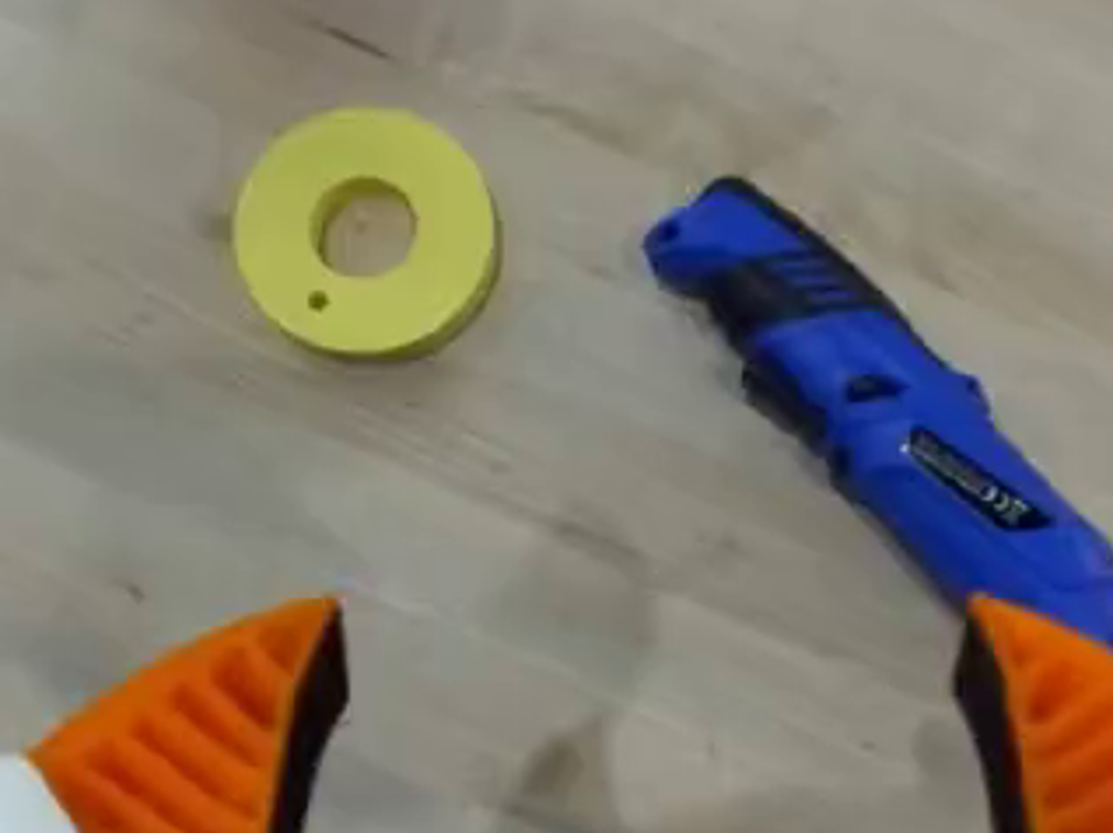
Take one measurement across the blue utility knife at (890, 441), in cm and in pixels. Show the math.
Physical span ~ 5.5 cm
Opposite edges: (842, 488), (963, 372)
Span in the image = sqrt((963 - 842)**2 + (488 - 372)**2) = 168 px
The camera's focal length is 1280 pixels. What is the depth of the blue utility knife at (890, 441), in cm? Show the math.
Distance from the camera = focal length * physical span / span in the image = 1280 * 5.5 / 168 = 41.9 cm
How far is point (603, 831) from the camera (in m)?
0.423
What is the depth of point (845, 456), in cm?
41.0
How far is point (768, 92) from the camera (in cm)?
46.5
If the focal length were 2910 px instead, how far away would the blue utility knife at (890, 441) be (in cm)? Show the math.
Distance from the camera = focal length * physical span / span in the image = 2910 * 5.5 / 168 = 95.3 cm
